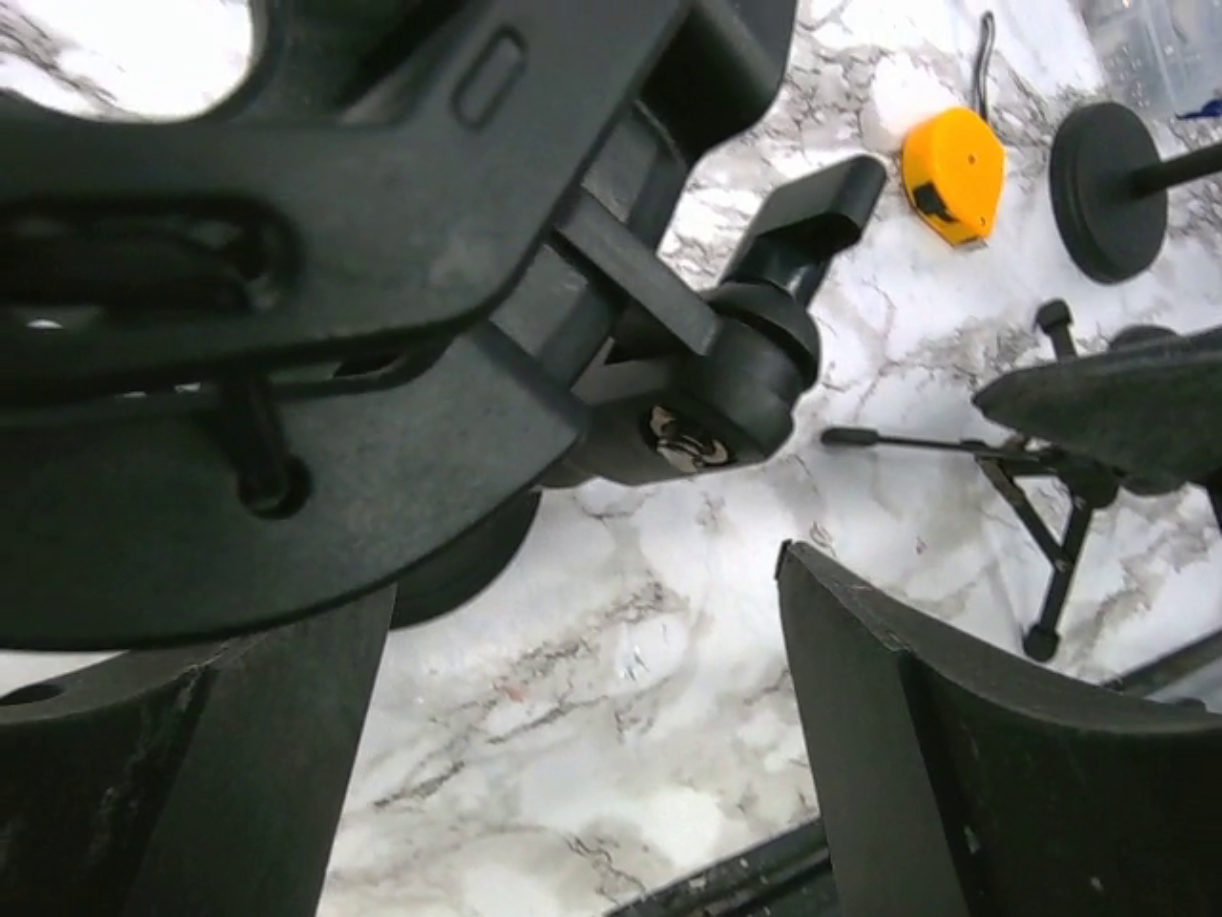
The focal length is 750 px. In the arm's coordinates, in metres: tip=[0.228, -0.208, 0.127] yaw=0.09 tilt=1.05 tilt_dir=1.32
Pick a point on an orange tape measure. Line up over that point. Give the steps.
Orange tape measure: at (953, 169)
Spot straight below the gripper: (432, 550)
Gap right in the picture ≈ 0.247 m
Gap up in the picture ≈ 0.183 m
Picture right, in the arm's axes = (cos(yaw), sin(yaw)) = (cos(0.09), sin(0.09)) = (0.996, 0.090)
Picture up, in the arm's axes = (-sin(yaw), cos(yaw)) = (-0.090, 0.996)
Move = gap right × picture right + gap up × picture up = 0.247 × (0.996, 0.090) + 0.183 × (-0.090, 0.996) = (0.230, 0.204) m
Goal = tip + move = (0.228, -0.208) + (0.230, 0.204) = (0.458, -0.004) m
Length of the move = √(0.230² + 0.204²) = 0.307 m
Already lined up (within 0.02 m)? 0.307 ≥ 0.02, so no
